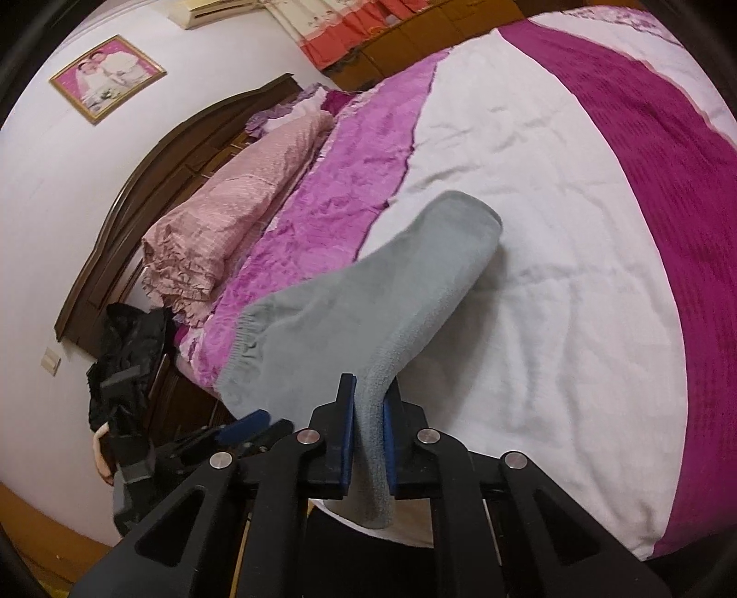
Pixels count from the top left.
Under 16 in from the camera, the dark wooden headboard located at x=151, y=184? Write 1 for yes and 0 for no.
0
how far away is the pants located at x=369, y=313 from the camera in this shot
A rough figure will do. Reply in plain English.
From where the picture was taken, the pants located at x=369, y=313 are about 9 in away.
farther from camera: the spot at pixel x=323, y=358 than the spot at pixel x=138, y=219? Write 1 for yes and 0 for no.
0
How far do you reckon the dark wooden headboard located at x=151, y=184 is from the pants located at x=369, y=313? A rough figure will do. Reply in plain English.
From the dark wooden headboard located at x=151, y=184 to the pants located at x=369, y=313 it is 53 in.
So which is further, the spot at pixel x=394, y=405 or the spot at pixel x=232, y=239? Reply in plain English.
From the camera's viewpoint, the farther of the spot at pixel x=394, y=405 and the spot at pixel x=232, y=239 is the spot at pixel x=232, y=239.
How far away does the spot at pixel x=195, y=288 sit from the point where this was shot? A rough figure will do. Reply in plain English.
The image puts the spot at pixel x=195, y=288 at a depth of 25 in.
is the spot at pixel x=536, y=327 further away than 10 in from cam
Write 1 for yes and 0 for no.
0
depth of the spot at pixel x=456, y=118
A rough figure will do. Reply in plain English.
From the viewpoint of this photo, the spot at pixel x=456, y=118 is 15 in away.
